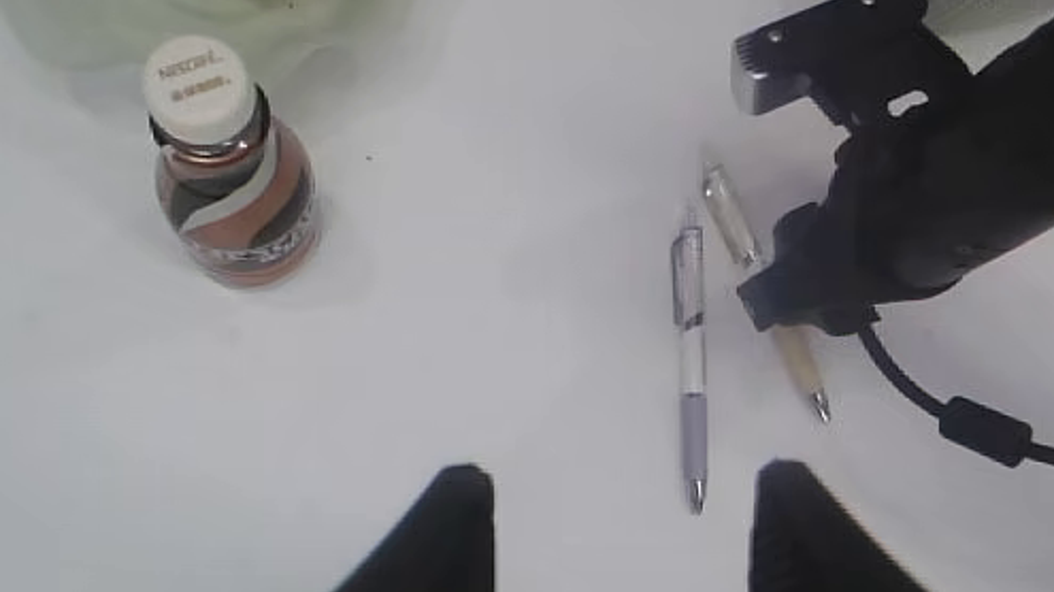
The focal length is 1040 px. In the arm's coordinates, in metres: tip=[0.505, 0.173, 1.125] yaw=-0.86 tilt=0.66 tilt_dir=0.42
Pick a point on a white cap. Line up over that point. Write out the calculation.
White cap: pixel (201, 90)
Where the gripper would land: (433, 539)
Gap right in the picture ≈ -0.088 m
Gap up in the picture ≈ 0.134 m
Picture right, in the arm's axes = (cos(yaw), sin(yaw)) = (cos(-0.86), sin(-0.86)) = (0.652, -0.758)
Picture up, in the arm's axes = (-sin(yaw), cos(yaw)) = (0.758, 0.652)
Move = gap right × picture right + gap up × picture up = -0.088 × (0.652, -0.758) + 0.134 × (0.758, 0.652) = (0.044, 0.154) m
Target = tip + move = (0.505, 0.173) + (0.044, 0.154) = (0.549, 0.327) m
Distance to move = √(0.044² + 0.154²) = 0.160 m
Lined up already (within 0.02 m)? 0.160 ≥ 0.02, so no
